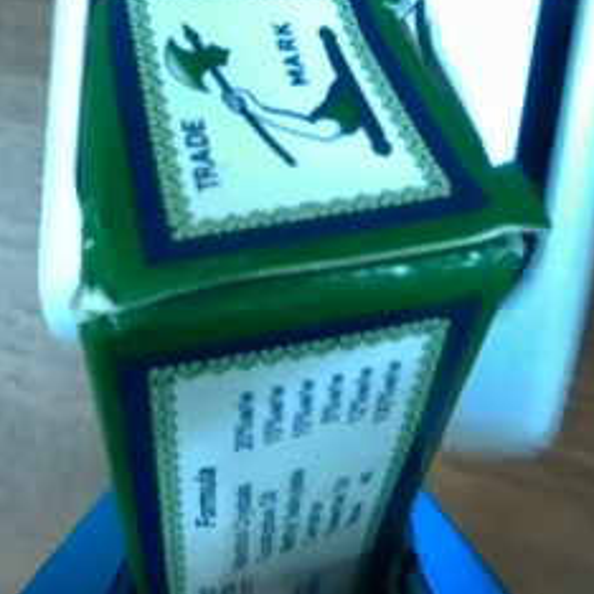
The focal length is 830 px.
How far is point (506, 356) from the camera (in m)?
0.125
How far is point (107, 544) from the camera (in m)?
0.070
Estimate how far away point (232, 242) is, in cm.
4.9
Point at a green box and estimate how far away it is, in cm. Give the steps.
Location: (305, 214)
Endpoints: (77, 303), (496, 303)
Size in pixels = 496 - 77 = 419 px
Actual size ~ 2.6 cm
Distance = focal length * actual size / size in pixels = 830 * 2.6 / 419 = 5.2 cm
